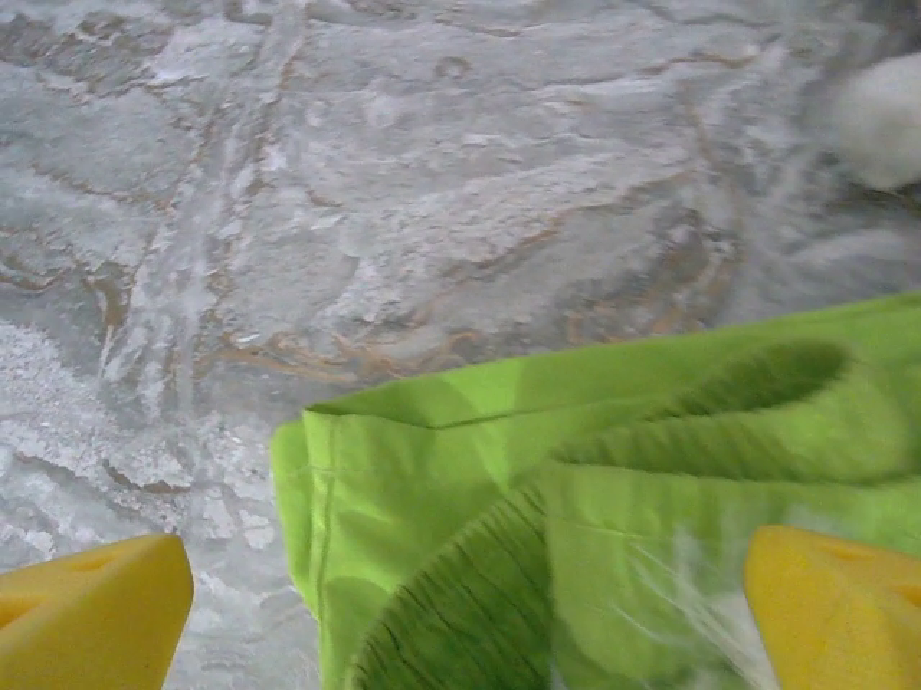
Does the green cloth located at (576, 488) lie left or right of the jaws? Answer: Right for the green cloth located at (576, 488).
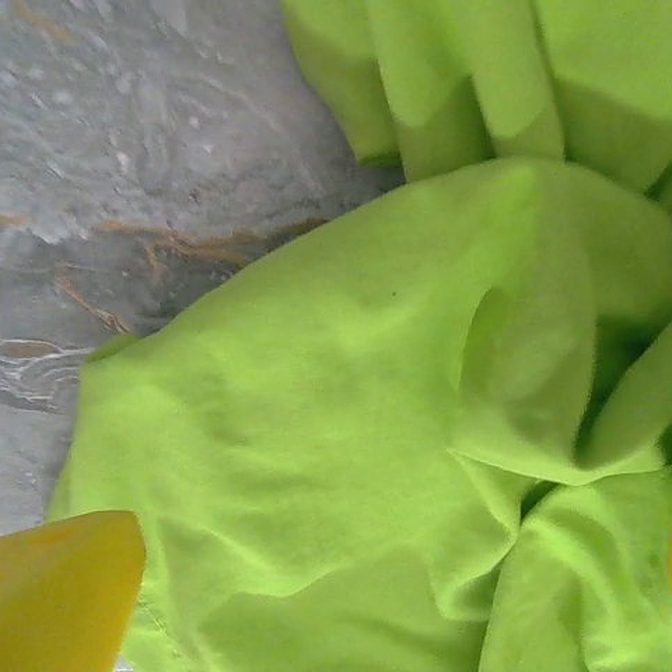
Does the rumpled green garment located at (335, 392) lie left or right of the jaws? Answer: Left for the rumpled green garment located at (335, 392).
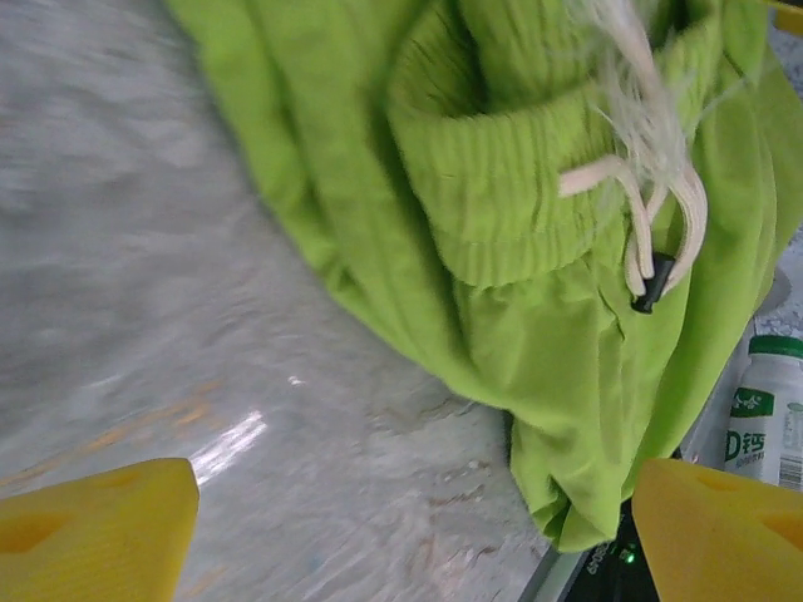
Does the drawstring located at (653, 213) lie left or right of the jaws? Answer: Right for the drawstring located at (653, 213).
